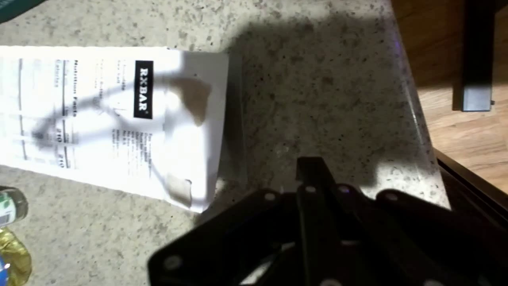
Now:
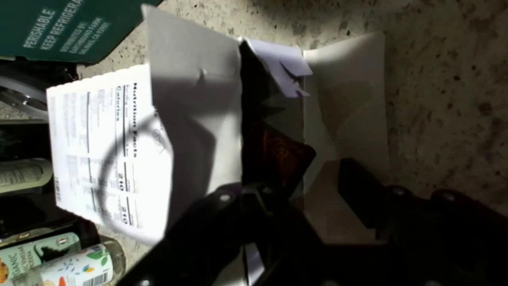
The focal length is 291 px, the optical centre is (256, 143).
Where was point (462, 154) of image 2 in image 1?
[261, 120]
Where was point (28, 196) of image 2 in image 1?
out of view
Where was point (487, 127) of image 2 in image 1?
[272, 106]
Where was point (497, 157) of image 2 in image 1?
[275, 122]
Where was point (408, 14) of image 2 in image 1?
[242, 40]
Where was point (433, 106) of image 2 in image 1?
[250, 93]
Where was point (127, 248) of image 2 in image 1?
[30, 194]
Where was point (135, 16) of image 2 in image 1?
out of view
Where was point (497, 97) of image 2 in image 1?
[276, 92]
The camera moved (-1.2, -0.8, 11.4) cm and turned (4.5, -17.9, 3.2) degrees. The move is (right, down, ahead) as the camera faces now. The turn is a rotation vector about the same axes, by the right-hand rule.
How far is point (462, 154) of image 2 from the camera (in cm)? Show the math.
Same point in image 1: (261, 120)
Lens distortion: small
Corrected for the turn = (261, 120) rotated by (-4.5, 17.9, -3.2) degrees = (355, 140)
Parallax in x = 355 - 462 = -107 px
Pixels from centre = 355 - 256 = 99 px
Depth = (focal length · move right - pixels from centre · move ahead) / parallax = (291 · (-1.2) - 99 · 11.4) / (-107) = (-349.2 - 1128.6) / (-107) = -1477.8 / (-107) = 13.8 cm
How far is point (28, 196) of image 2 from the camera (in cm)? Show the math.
Same point in image 1: out of view, so can't triangulate
Estimated depth ≈ 31.6 cm
